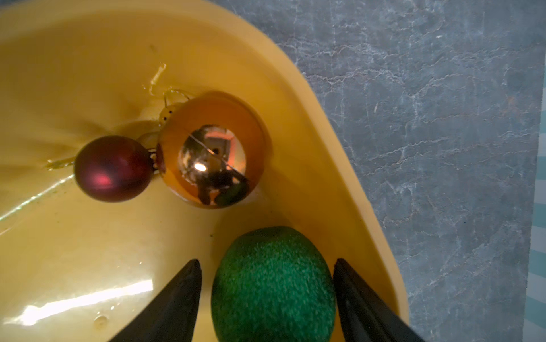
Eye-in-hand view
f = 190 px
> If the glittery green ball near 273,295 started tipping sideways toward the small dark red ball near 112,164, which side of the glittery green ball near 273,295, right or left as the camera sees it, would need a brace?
left
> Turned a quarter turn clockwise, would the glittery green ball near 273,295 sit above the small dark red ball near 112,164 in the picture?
no
